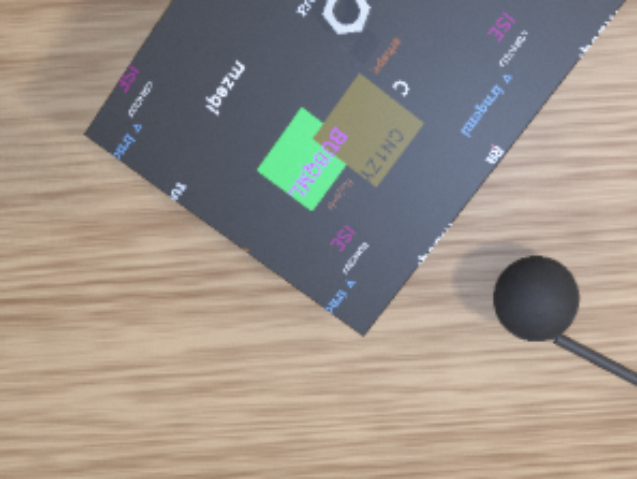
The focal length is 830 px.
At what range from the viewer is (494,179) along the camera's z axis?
0.410m

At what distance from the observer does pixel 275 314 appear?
44.5cm

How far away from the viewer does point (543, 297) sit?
0.375m

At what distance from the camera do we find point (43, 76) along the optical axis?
440 millimetres

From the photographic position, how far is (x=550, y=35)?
12.60 inches

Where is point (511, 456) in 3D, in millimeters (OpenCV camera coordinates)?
(105, 119, 438)

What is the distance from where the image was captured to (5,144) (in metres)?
0.451

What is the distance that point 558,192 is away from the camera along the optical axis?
1.328 feet

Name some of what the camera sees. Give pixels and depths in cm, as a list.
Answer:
- nut [333,11]: 32.7 cm
- box [438,46]: 32.9 cm
- ball [537,299]: 37.5 cm

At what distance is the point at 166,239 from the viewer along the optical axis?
0.447 m
